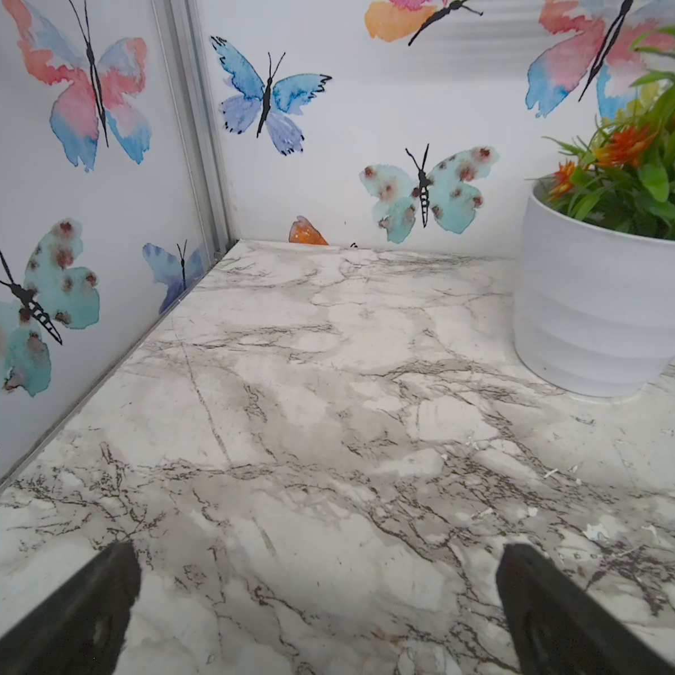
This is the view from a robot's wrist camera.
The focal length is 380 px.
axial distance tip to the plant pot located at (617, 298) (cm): 13.9
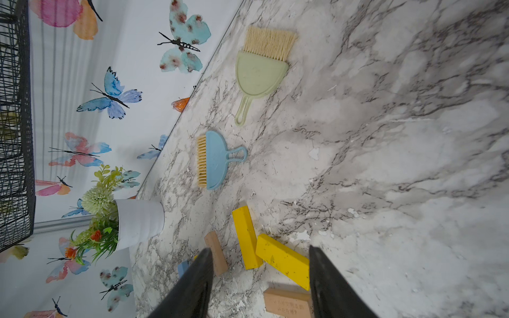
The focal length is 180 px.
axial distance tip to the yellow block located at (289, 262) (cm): 9.7
